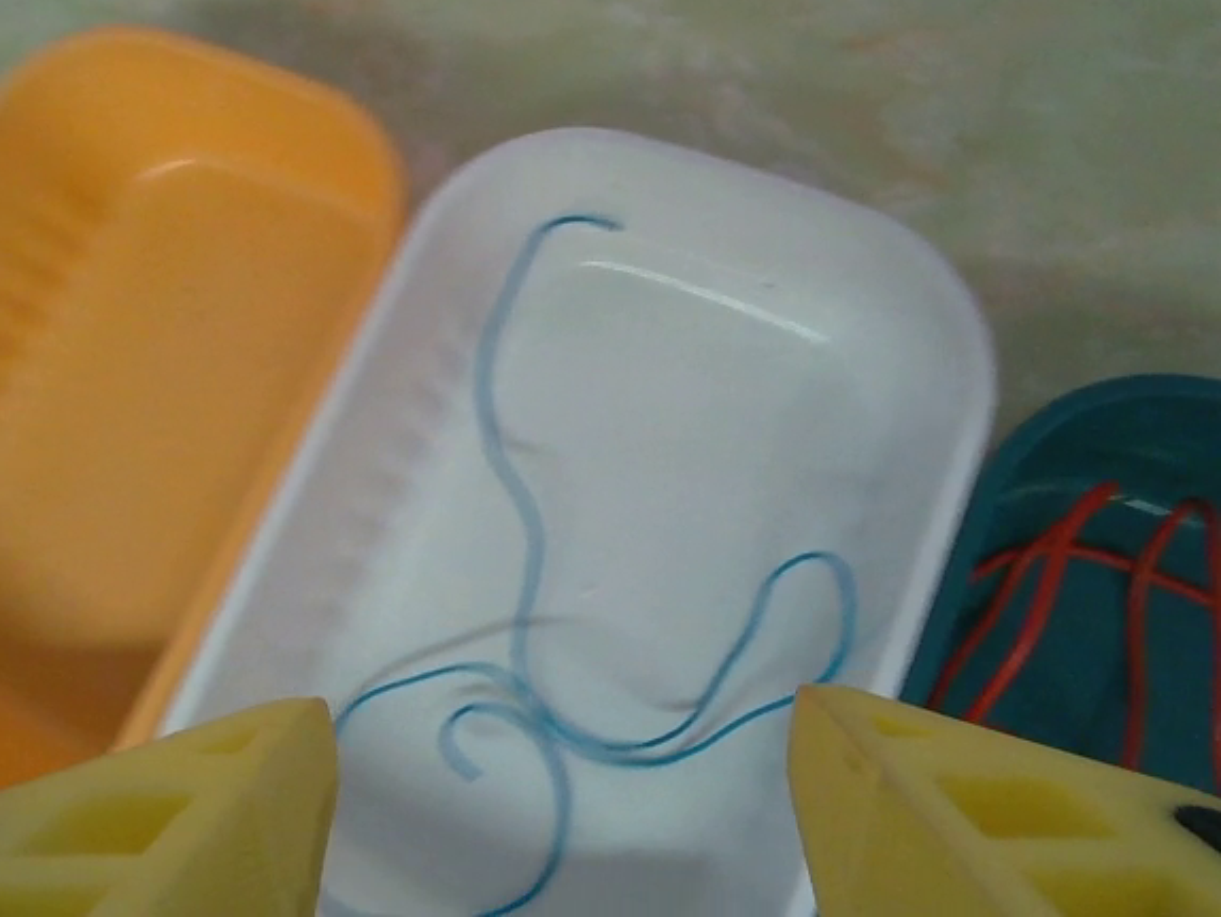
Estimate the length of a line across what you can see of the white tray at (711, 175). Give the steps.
Real size ≈ 16.3 cm
Edge pixels: (300, 449), (900, 679)
Size in the image = √((900 - 300)² + (679 - 449)²) = 643 px
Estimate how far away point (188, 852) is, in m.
0.061
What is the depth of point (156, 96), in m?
0.296
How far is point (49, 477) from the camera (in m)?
0.308
